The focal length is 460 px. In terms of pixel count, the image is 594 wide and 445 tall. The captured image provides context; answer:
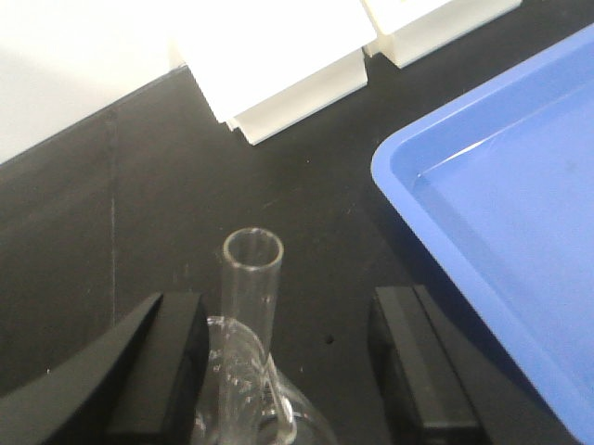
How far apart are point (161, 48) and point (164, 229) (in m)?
0.32

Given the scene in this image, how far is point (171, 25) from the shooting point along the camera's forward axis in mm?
604

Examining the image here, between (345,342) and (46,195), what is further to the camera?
(46,195)

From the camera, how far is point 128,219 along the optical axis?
45.1cm

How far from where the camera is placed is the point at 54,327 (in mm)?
390

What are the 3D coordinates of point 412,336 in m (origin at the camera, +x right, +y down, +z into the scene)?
(0.025, 0.027, 0.093)

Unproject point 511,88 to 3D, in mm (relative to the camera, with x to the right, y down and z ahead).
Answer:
(156, -80, 318)

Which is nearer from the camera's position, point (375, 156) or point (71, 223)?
point (375, 156)

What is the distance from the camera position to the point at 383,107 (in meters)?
0.41

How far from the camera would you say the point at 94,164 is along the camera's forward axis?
1.817ft

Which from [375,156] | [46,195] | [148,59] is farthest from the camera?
[148,59]

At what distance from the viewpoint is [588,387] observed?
0.21 meters

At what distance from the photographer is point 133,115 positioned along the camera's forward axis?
0.60 metres

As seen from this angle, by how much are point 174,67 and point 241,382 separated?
557 mm

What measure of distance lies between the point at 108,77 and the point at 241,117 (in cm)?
30.9

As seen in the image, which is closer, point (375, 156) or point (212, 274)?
point (375, 156)

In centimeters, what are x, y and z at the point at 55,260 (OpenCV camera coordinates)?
(-23.1, 5.7, 45.4)

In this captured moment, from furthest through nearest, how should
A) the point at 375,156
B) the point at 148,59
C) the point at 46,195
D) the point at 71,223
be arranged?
the point at 148,59, the point at 46,195, the point at 71,223, the point at 375,156

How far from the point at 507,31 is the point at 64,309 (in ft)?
1.51

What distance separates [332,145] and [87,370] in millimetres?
338

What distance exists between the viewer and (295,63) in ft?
1.27

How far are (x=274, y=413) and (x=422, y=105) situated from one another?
293 mm

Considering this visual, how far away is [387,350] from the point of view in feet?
0.31
